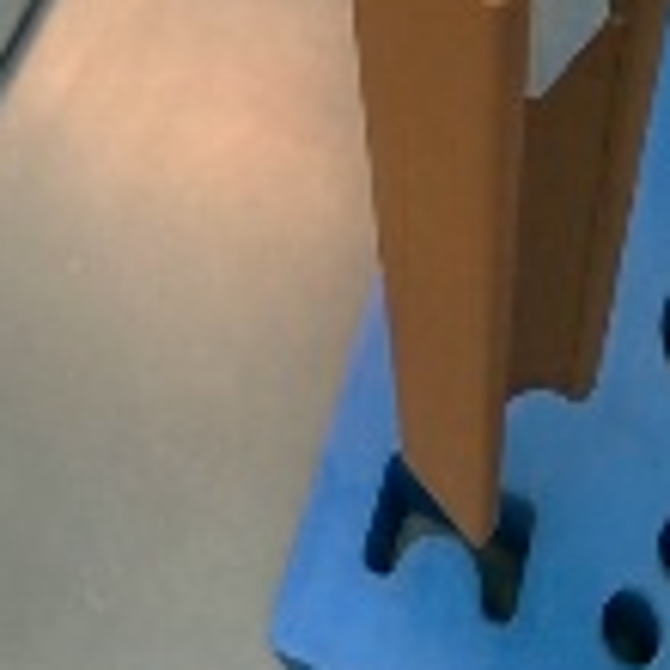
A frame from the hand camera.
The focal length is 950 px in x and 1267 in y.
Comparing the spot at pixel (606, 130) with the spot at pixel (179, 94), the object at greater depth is the spot at pixel (179, 94).
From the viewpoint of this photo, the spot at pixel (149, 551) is 38 centimeters away.
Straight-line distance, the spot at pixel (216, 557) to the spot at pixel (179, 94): 17 centimeters.
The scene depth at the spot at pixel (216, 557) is 37 centimeters.
